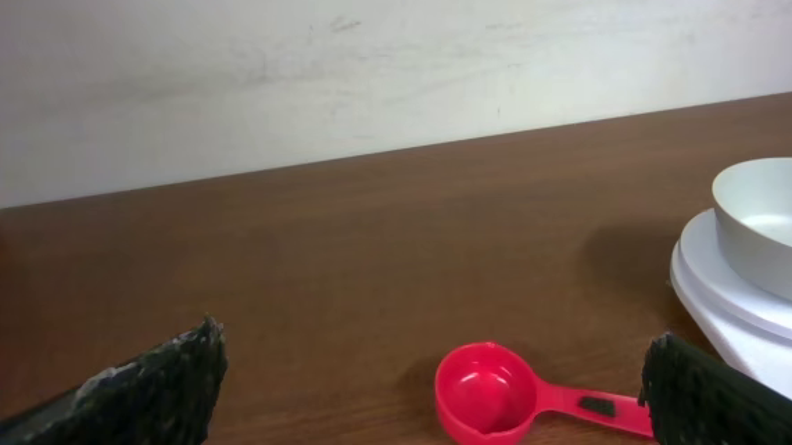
**If an outpainting tool extended the scene outward past the red scoop at 491,394, away from the thin handle at 615,411, which border would grow, left or right?**
Left.

**A gripper heading camera-left to come level with the thin handle at 615,411 halts here. Which error is this, stopped short or overshot?**
Overshot.

